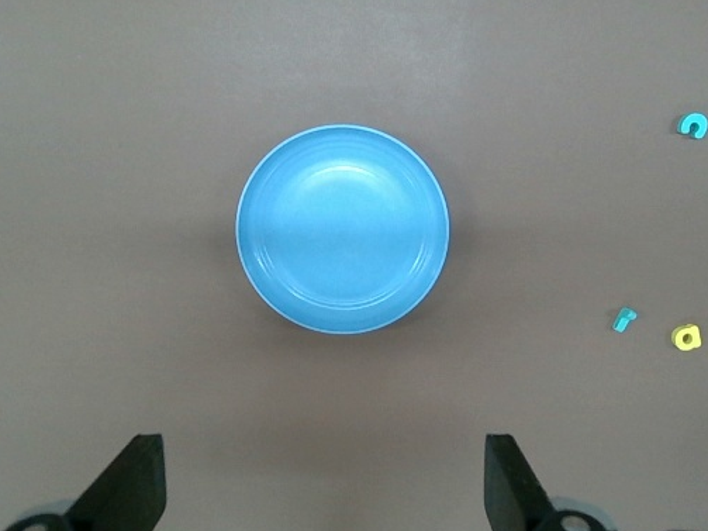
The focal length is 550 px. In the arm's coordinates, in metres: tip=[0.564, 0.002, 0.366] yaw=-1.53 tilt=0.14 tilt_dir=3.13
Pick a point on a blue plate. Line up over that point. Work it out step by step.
Blue plate: pixel (342, 230)
Going straight down, the gripper lands at: (352, 216)
Error right in the image ~ -0.009 m
Error up in the image ~ -0.014 m
Image right, in the arm's axes = (cos(yaw), sin(yaw)) = (cos(-1.53), sin(-1.53)) = (0.041, -0.999)
Image up, in the arm's axes = (-sin(yaw), cos(yaw)) = (0.999, 0.041)
Move = error right * image right + error up * image up = -0.009 * (0.041, -0.999) + (-0.014) * (0.999, 0.041) = (-0.014, 0.008) m
Goal = tip + move = (0.564, 0.002) + (-0.014, 0.008) = (0.550, 0.010) m
Distance to move = sqrt((-0.014)**2 + 0.008**2) = 0.016 m
Lined up already (within 0.02 m)? 0.016 < 0.02, so yes
